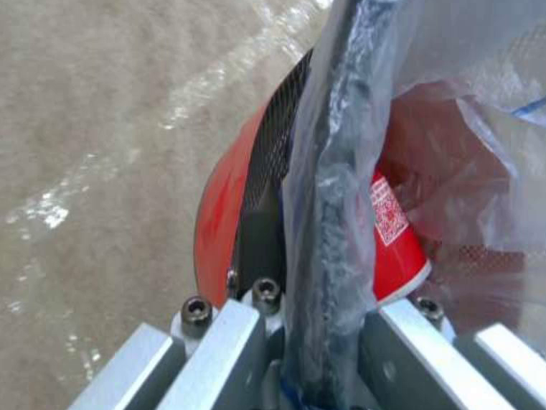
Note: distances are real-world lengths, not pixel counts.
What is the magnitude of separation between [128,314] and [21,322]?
4.32 inches

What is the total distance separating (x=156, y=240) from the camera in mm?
455

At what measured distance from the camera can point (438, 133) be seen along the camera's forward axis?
0.203 meters

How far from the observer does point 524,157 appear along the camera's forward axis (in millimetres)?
183

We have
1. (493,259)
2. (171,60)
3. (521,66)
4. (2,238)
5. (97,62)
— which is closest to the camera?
(521,66)

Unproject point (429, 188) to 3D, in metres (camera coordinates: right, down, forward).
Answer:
(0.094, -0.008, 0.218)

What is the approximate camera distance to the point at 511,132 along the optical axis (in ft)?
0.603

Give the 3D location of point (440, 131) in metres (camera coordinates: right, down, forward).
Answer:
(0.093, -0.031, 0.202)

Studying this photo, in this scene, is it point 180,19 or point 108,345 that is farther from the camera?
point 180,19

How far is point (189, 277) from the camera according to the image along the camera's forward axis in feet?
1.503

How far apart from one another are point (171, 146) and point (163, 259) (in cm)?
13.4

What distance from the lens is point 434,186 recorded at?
0.216 metres

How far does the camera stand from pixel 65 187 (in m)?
0.429

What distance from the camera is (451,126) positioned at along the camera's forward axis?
0.645ft

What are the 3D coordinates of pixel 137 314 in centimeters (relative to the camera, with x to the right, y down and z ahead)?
(-16.4, 9.9, 41.6)

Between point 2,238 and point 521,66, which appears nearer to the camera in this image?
point 521,66

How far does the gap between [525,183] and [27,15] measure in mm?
601

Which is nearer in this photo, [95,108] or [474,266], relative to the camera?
[474,266]

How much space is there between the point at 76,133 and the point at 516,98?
0.476 metres

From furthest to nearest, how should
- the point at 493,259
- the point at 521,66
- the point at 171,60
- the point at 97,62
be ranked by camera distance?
1. the point at 171,60
2. the point at 97,62
3. the point at 493,259
4. the point at 521,66

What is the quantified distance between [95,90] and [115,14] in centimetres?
12.2

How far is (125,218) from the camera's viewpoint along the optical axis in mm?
448

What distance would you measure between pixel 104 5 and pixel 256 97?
10.63 inches
